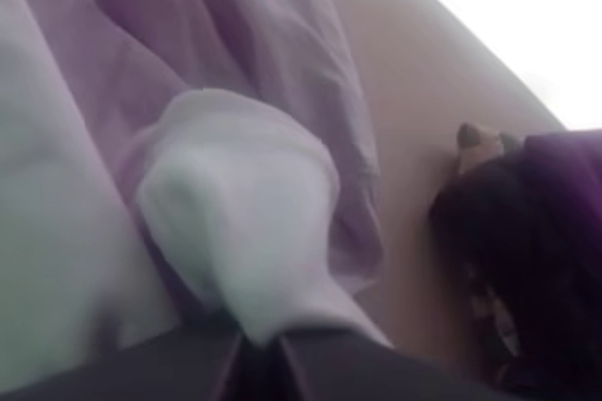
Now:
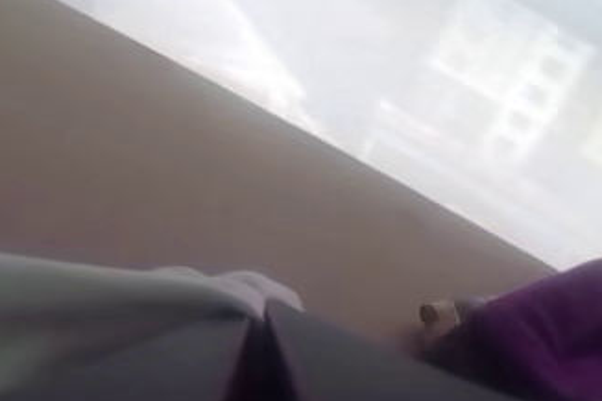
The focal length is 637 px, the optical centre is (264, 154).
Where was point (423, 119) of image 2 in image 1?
out of view
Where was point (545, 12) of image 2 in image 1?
out of view
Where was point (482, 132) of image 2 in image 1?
[520, 0]
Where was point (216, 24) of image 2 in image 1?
out of view
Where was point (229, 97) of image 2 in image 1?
out of view
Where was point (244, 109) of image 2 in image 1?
out of view
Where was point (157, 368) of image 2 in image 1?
on the gripper
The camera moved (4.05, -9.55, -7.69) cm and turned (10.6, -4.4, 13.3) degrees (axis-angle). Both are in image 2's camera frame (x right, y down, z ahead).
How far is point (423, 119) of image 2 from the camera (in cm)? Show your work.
Same point in image 1: out of view, so can't triangulate
Estimated depth ≈ 79.0 cm
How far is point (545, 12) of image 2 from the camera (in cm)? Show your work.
Same point in image 1: out of view, so can't triangulate
Estimated depth ≈ 65.2 cm
